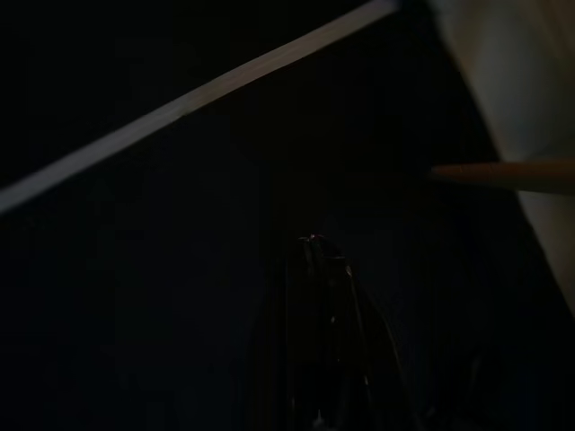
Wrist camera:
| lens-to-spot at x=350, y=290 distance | 8.0 centimeters |
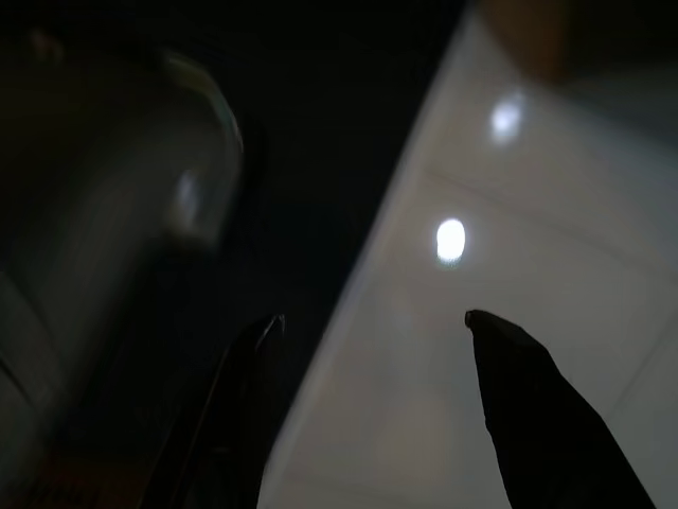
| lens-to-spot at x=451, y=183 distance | 65.0 centimeters |
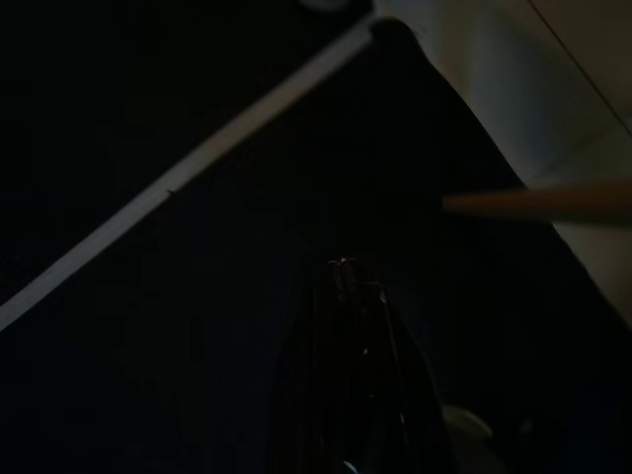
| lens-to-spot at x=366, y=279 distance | 9.4 centimeters |
